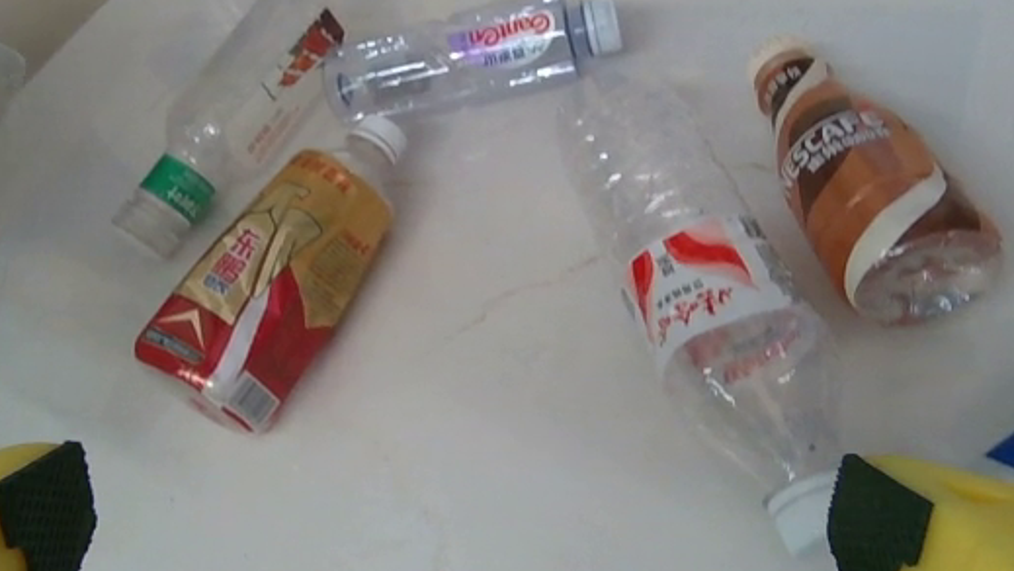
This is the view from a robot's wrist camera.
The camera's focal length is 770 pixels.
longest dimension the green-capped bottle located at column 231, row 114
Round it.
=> approx. 20cm
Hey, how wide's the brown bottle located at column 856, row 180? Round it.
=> approx. 6cm
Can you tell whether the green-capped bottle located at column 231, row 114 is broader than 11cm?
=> no
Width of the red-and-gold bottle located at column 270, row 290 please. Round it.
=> approx. 7cm
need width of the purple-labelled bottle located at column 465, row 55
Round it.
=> approx. 5cm
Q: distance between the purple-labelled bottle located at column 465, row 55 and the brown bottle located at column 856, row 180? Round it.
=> approx. 23cm
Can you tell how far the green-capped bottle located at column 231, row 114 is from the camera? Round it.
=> approx. 48cm
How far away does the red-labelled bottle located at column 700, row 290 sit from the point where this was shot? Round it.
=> approx. 29cm
